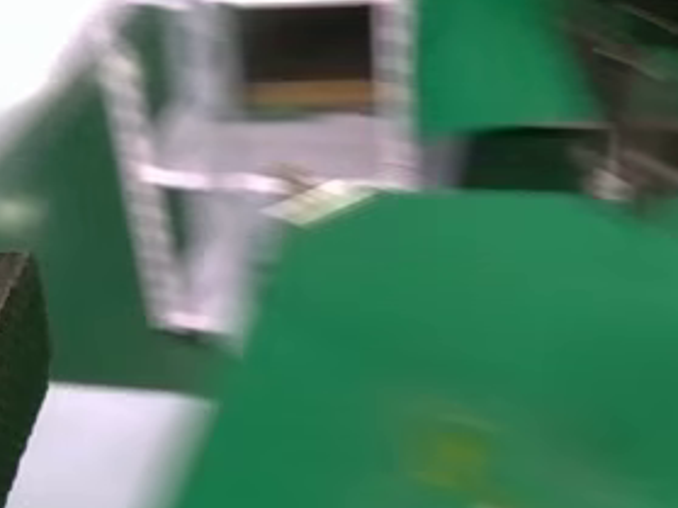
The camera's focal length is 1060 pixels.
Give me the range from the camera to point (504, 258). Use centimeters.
73.3
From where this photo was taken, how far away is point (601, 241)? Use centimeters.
74.2
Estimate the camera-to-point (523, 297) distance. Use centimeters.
70.1
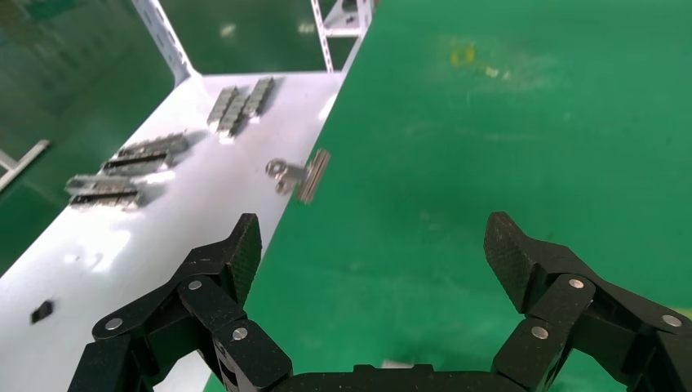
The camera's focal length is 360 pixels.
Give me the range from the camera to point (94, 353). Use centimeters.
8.2
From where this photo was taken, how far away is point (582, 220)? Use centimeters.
29.6
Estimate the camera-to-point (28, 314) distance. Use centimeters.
44.4
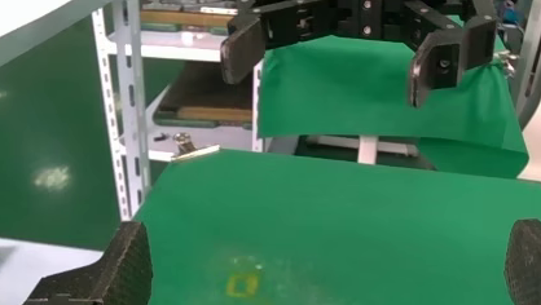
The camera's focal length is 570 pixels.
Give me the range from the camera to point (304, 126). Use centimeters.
139.1
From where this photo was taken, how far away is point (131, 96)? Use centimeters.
65.3
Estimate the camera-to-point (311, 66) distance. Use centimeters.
131.7
